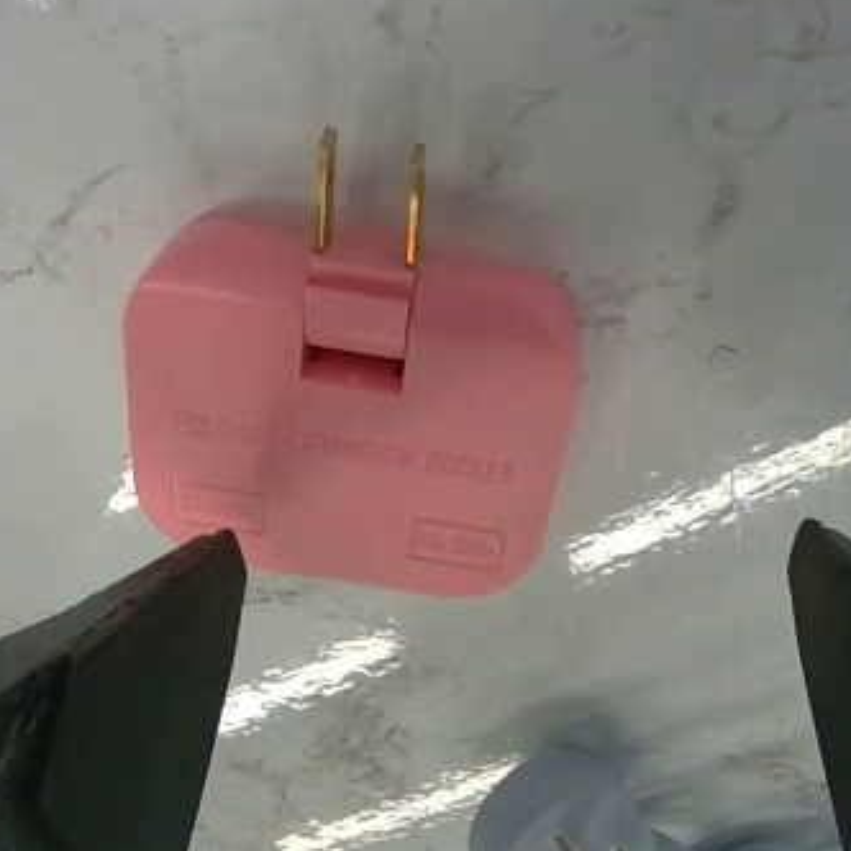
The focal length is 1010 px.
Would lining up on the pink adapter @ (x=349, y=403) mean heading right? No.
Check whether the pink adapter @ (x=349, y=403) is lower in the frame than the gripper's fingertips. No.
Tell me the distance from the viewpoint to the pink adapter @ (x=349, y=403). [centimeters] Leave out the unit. 14.5
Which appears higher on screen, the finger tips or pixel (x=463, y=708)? The finger tips.
